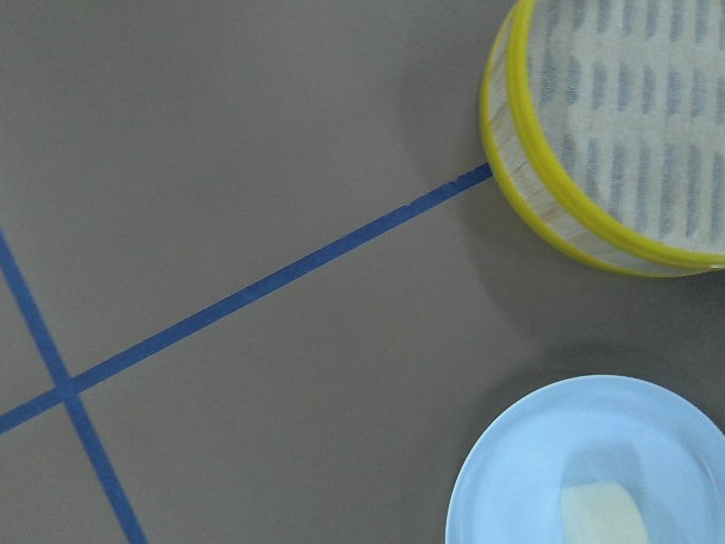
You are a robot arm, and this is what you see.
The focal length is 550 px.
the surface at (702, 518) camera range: 326 millimeters
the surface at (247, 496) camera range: 325 millimeters
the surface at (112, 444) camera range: 325 millimeters
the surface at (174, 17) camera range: 351 millimeters
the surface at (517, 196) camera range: 327 millimeters
